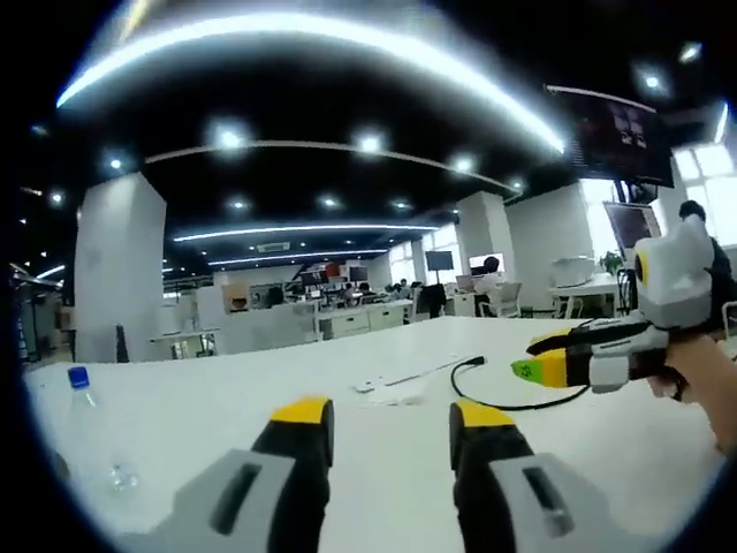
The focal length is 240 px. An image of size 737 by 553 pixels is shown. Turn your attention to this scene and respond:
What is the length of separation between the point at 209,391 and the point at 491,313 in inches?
132.67

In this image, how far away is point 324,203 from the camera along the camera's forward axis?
4.430 m

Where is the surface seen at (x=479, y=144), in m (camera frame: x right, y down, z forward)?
(1.333, -2.017, 2.908)

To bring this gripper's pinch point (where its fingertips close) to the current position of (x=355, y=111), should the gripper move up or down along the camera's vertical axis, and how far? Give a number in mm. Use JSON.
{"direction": "up", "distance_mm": 1956}

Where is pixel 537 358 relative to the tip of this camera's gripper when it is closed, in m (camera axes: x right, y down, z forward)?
(0.117, 0.006, 0.030)

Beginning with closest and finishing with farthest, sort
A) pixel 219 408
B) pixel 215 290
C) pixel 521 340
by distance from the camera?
pixel 219 408, pixel 521 340, pixel 215 290

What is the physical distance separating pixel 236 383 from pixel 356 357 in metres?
0.330

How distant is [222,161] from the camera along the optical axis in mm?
2409

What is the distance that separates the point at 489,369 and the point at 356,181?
3962mm

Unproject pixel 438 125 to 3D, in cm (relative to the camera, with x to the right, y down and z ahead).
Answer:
(63.4, -198.3, 251.0)

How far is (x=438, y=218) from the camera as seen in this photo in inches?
237.29

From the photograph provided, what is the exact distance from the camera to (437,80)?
5.694ft

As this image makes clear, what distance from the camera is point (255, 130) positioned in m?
2.059

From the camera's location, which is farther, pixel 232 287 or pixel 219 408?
pixel 232 287

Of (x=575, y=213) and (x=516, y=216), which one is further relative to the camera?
(x=516, y=216)

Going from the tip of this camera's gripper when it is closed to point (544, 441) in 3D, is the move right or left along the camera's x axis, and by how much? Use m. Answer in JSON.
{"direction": "right", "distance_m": 0.169}

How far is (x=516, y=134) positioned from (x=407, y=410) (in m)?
3.613

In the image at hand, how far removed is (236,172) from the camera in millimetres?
2738

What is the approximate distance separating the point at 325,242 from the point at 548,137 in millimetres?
5046

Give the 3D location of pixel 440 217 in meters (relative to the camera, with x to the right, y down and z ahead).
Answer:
(1.374, -1.736, 6.010)

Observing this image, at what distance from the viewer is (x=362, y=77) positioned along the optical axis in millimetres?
1669

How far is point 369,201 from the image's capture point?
15.215 feet

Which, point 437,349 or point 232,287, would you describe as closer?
point 437,349

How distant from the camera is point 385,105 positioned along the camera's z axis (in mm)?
2122

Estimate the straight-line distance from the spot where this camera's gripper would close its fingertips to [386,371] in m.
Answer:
0.410

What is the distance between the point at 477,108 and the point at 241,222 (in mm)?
4541

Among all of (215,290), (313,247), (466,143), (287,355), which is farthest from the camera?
(313,247)
